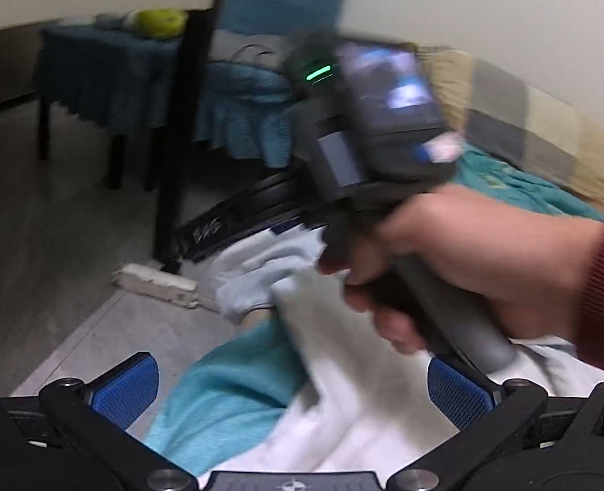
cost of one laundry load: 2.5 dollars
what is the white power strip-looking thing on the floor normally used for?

if it's a power strip, it's for plugging several devices into one outlet.

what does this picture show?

an indoor view of a hand gripping a dark gadget above rumpled cloth, with a gripper's jaws at the bottom edge.

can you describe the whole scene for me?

a hand is holding a dark handheld device with a small screen and a green light over some white and teal fabric. behind it there's a piece of furniture with a blue ruffled cover and a checked cloth off to the right. two black gripper jaws with blue pads poke in at the bottom of the view.

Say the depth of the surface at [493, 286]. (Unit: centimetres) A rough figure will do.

17

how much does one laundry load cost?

2.5 dollars

